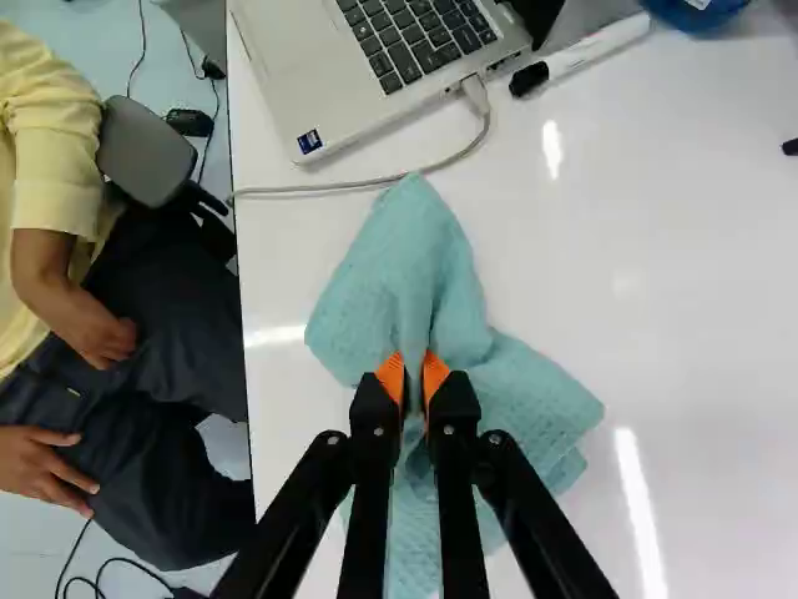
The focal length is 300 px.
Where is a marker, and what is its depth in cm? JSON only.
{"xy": [619, 34], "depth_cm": 22.3}
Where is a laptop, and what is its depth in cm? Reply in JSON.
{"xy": [342, 68], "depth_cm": 25.0}
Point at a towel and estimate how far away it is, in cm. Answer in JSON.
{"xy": [403, 293], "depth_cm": 18.3}
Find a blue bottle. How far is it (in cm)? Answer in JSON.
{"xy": [686, 15], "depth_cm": 22.1}
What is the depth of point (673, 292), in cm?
20.3
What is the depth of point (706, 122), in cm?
21.8
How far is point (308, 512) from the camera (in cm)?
9.9
